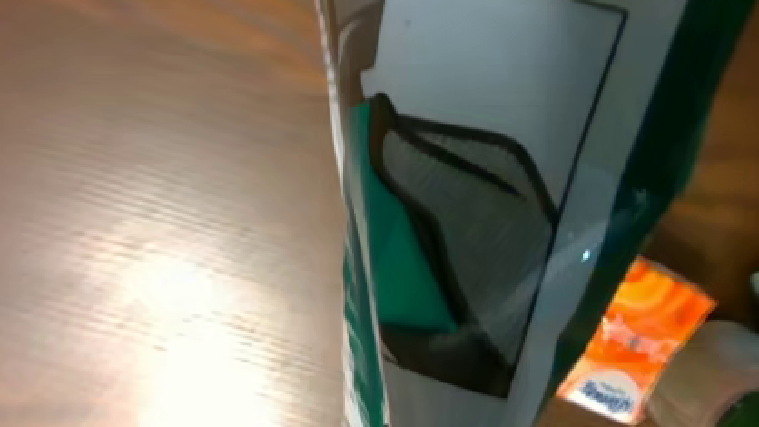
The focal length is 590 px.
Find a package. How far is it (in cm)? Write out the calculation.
Position in the image: (656, 313)
Opposite edges: (594, 411), (677, 278)
Span in pixels = sqrt((677 - 594)^2 + (411 - 278)^2) = 157 px
True span: about 7.1 cm
Distance = focal length * true span / span in pixels = 590 * 7.1 / 157 = 26.7 cm
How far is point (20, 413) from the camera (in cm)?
28.0
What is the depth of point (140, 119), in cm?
24.1
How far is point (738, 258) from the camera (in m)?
0.290
